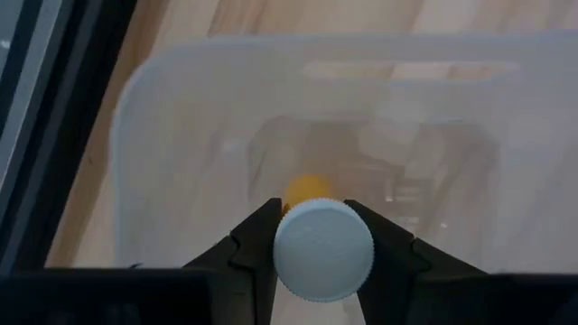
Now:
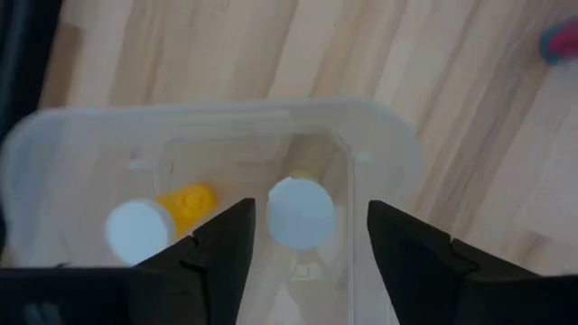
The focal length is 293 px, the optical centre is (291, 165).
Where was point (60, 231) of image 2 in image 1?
[123, 222]
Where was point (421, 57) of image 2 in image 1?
out of view
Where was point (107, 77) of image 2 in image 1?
[196, 42]
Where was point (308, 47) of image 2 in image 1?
[446, 16]
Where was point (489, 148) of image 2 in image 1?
out of view
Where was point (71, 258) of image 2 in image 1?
[132, 256]
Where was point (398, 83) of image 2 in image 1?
[561, 65]
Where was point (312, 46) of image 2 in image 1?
[452, 16]
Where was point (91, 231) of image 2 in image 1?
[158, 225]
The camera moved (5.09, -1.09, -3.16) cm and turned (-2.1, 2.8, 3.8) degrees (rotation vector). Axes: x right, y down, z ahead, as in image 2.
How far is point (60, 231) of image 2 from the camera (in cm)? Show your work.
Same point in image 1: (123, 222)
Lens distortion: small
With the camera's turn undone = (123, 222) rotated by (2.1, -2.8, -3.8) degrees = (109, 224)
Parallax in x = 109 − 60 = 49 px
Pixels from centre = 109 − 291 = -182 px
Depth = (focal length × move right − pixels from centre × move ahead) / parallax = (293 × 5.09 − (-182) × (-3.16)) / 49 = (1491.37 − 575.12) / 49 = 916.25 / 49 = 18.7 cm
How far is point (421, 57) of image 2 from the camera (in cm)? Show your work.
Same point in image 1: out of view, so can't triangulate
Estimated depth ≈ 16.5 cm
